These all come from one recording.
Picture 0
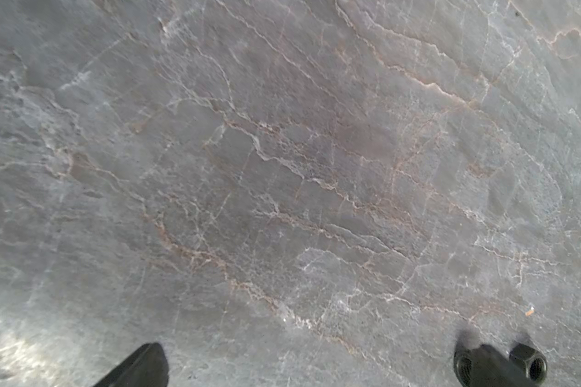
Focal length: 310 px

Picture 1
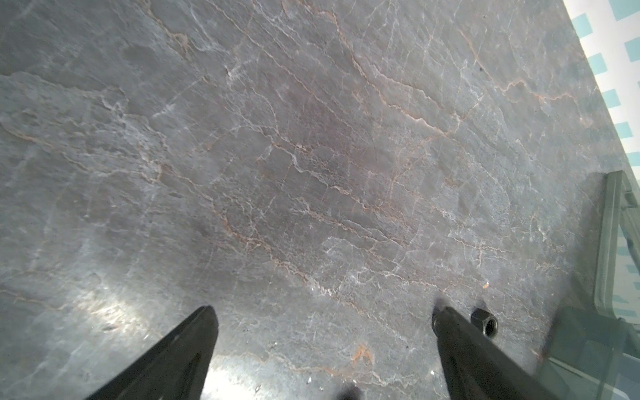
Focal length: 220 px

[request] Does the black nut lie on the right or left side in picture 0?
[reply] right
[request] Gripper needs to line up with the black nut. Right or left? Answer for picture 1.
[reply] right
